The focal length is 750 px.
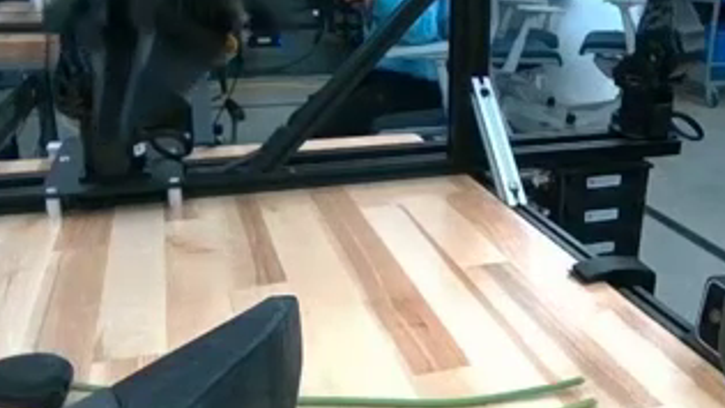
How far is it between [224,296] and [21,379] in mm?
171

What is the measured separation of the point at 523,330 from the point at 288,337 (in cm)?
43.5

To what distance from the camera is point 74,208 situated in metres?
0.763

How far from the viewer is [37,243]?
68.7 cm

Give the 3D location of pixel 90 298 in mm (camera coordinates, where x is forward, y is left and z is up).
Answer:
(582, 200, -70)

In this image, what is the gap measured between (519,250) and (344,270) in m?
0.155

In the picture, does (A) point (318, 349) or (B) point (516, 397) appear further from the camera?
(A) point (318, 349)

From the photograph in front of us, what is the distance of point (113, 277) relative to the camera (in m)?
0.616

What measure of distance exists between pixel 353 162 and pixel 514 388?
43.5 centimetres

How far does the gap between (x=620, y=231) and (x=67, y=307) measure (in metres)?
0.659

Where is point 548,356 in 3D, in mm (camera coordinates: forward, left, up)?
(479, -123, -100)

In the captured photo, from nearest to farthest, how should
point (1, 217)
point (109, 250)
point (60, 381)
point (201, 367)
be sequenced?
point (201, 367) < point (60, 381) < point (109, 250) < point (1, 217)

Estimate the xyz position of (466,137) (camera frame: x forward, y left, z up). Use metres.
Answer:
(0.839, -0.119, 0.076)

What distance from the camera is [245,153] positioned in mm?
853

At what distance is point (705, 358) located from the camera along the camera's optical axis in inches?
18.37

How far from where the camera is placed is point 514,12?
3.690 meters

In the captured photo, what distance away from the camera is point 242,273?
618 mm

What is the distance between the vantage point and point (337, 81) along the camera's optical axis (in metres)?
0.798

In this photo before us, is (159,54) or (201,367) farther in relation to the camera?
(159,54)

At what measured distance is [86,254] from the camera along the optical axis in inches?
26.08

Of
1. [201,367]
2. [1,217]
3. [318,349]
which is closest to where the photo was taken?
[201,367]

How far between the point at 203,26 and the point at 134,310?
227mm

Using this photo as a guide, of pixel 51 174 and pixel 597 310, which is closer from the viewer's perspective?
pixel 597 310
